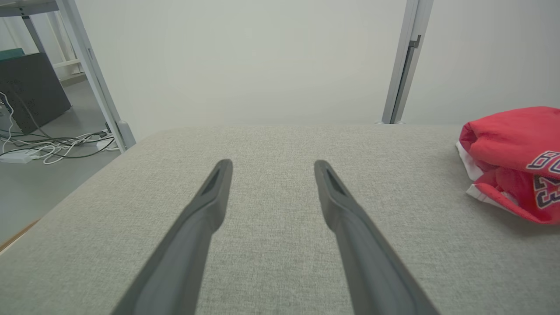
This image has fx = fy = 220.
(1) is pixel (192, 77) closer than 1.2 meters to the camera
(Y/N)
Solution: Y
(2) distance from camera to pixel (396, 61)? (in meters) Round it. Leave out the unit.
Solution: 0.61
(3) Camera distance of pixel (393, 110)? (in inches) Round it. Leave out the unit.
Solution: 27
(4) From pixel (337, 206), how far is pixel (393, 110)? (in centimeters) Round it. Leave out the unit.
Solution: 73
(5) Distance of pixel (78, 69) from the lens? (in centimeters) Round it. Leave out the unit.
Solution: 236
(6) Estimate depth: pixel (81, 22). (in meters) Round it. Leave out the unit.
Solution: 0.63
